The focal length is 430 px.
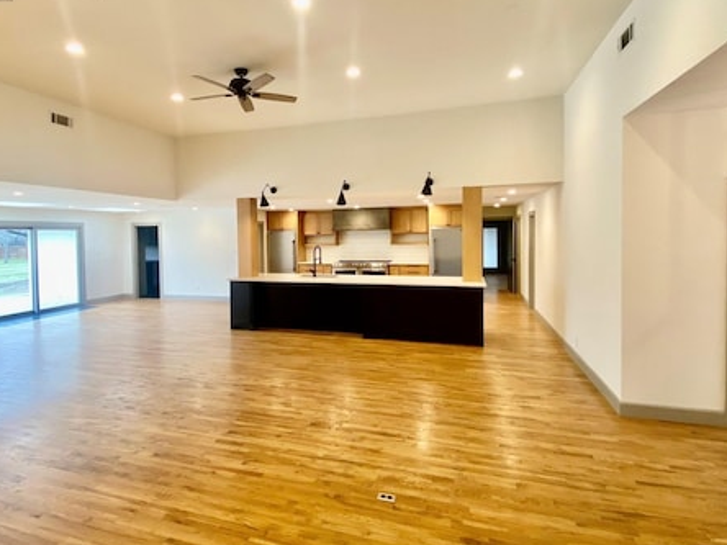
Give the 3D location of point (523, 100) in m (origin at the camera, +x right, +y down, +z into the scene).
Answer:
(2.17, -2.42, 6.17)

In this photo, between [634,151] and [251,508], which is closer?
[251,508]

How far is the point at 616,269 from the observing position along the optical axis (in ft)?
13.3

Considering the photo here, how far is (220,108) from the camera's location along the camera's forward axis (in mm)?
5878

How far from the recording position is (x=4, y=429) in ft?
11.3

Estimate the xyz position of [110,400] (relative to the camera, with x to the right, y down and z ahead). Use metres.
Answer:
(-2.55, 1.27, 4.11)

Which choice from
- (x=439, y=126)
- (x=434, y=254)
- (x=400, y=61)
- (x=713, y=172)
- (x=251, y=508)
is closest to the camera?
(x=251, y=508)

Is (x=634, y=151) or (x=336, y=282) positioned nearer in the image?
(x=634, y=151)

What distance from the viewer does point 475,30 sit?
3860 mm

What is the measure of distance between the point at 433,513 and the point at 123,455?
2.22 m

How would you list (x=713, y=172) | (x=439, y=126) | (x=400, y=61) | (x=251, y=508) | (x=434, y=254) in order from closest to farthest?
(x=251, y=508)
(x=713, y=172)
(x=400, y=61)
(x=439, y=126)
(x=434, y=254)

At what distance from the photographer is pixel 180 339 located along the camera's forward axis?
264 inches

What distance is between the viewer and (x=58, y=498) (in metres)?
2.55

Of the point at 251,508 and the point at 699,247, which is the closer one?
the point at 251,508

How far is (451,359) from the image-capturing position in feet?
19.0

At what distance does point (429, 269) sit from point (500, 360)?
474cm

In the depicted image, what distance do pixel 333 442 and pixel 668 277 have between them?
304cm

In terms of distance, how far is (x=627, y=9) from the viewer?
358 cm

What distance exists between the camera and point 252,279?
747 cm

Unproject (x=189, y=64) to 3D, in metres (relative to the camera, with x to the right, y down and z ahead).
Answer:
(-1.87, -2.21, 4.26)

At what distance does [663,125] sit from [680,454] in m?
2.50

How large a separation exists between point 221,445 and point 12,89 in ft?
16.1

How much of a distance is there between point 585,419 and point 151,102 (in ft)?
20.2
